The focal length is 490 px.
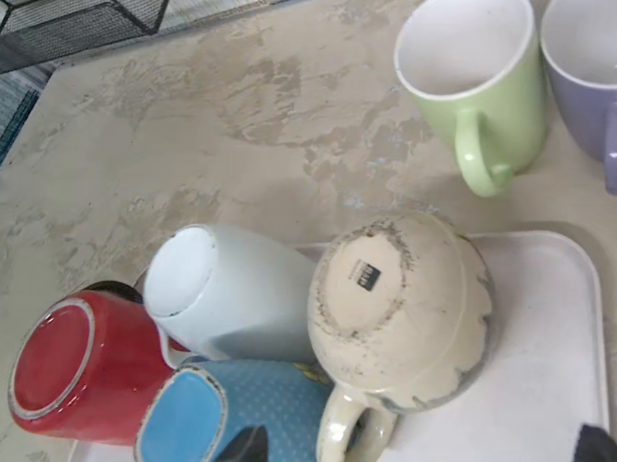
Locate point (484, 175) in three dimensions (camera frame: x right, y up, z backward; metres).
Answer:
(0.095, 0.028, -0.246)

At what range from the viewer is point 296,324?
33.0 centimetres

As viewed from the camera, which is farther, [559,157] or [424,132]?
[424,132]

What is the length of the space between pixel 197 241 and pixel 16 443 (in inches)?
12.17

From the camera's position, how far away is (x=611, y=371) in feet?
0.79

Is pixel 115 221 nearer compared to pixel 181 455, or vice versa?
pixel 181 455

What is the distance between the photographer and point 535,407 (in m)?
0.26

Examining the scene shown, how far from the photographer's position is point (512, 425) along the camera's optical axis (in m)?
0.26

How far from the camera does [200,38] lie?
634 mm

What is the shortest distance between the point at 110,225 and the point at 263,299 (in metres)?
0.31

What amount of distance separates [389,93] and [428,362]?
253mm

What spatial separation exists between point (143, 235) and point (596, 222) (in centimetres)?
41.8

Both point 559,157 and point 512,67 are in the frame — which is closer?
point 512,67

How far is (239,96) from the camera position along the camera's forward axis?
0.54 meters

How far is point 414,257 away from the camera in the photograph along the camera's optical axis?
0.23 metres

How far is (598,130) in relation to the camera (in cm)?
23.7

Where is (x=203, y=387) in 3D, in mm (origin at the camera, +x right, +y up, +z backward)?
(-46, -70, -262)
